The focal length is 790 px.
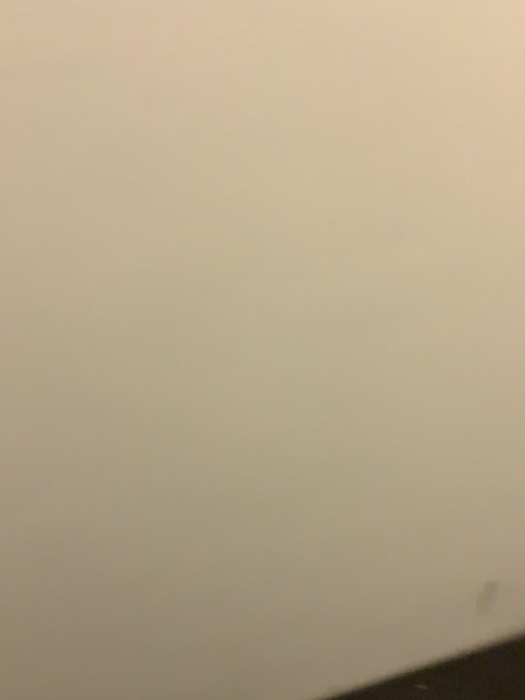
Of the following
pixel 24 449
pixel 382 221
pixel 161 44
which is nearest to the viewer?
pixel 161 44

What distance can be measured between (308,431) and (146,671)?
445 millimetres

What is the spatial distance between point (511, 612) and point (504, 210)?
76cm

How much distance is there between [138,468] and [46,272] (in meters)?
0.25

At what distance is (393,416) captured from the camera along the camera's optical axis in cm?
85

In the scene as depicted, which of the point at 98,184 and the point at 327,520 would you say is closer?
the point at 98,184

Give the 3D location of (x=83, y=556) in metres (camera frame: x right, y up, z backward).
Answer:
(-0.19, -0.22, -0.84)

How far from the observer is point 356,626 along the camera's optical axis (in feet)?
3.67

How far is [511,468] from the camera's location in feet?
3.22

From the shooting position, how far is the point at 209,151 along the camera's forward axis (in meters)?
0.60

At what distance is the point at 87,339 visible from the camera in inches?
26.4

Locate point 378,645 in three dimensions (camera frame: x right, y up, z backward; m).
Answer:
(0.18, -0.44, -1.17)

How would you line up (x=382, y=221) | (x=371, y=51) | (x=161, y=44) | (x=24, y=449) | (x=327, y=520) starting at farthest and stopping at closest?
(x=327, y=520), (x=24, y=449), (x=382, y=221), (x=371, y=51), (x=161, y=44)

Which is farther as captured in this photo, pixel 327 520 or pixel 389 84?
pixel 327 520

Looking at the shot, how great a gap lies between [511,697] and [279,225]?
904 mm

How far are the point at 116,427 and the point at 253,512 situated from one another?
0.22 metres

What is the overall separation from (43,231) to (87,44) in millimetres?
142

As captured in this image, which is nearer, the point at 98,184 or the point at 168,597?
the point at 98,184

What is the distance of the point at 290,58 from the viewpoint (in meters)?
0.57

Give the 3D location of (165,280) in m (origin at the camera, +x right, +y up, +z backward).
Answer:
(-0.08, 0.06, -0.66)

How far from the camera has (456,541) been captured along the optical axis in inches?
41.3

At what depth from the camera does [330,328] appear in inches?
29.2

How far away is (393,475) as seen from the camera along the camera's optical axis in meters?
0.91
